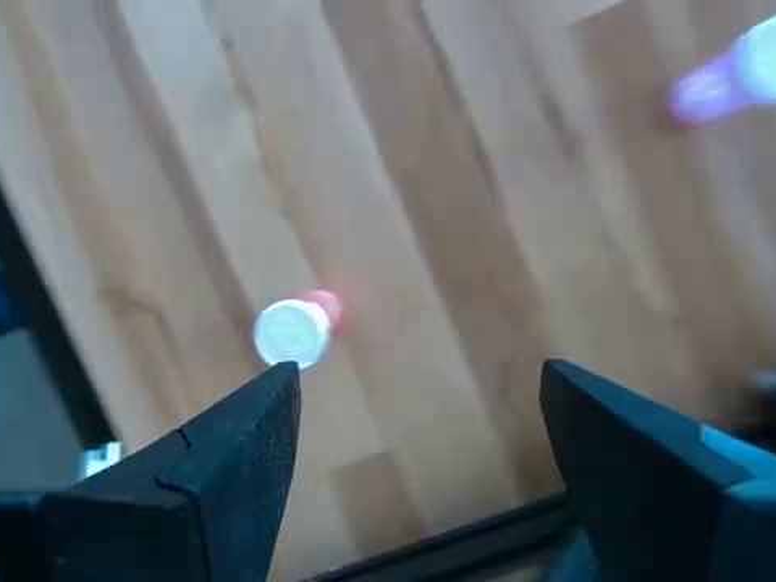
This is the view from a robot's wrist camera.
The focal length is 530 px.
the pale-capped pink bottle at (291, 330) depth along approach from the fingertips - 8.2 centimetres
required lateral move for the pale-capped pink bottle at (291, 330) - left
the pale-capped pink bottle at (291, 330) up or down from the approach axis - down
